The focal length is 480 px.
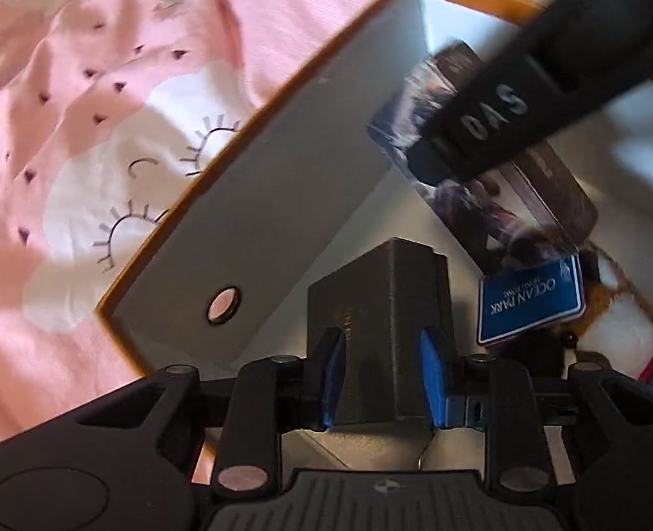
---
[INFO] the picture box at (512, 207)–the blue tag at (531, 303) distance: 4.2 cm.
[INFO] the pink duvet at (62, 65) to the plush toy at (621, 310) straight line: 51.3 cm.
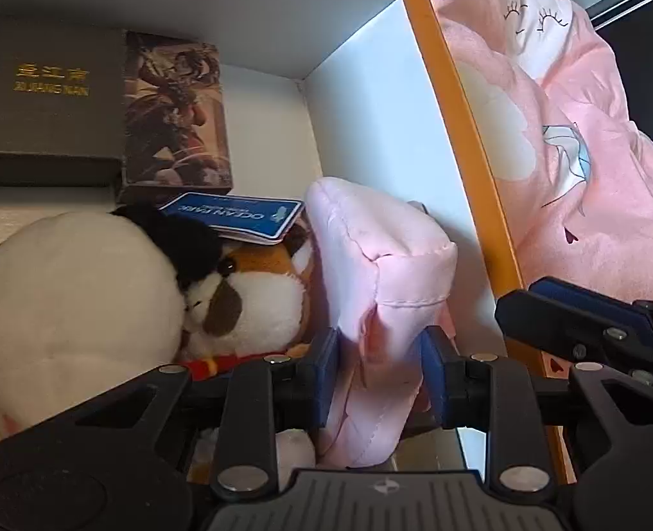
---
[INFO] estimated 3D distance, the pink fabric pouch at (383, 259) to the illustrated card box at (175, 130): 13.5 cm.
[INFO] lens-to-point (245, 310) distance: 17.6 cm.
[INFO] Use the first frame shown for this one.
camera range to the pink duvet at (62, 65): 41.1 cm.
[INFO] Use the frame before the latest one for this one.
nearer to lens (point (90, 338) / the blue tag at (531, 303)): The blue tag at (531, 303).
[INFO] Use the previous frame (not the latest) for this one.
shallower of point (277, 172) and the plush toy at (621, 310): The plush toy at (621, 310).
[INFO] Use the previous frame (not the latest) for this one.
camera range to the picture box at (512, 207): 17.0 cm.
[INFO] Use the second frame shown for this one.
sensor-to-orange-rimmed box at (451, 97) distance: 21.8 cm.
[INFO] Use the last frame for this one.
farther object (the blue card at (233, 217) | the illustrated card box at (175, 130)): The illustrated card box.
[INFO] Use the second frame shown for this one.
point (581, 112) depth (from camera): 47.5 cm.
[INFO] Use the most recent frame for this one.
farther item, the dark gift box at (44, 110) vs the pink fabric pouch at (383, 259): The dark gift box.
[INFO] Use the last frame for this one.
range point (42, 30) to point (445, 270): 20.5 cm.
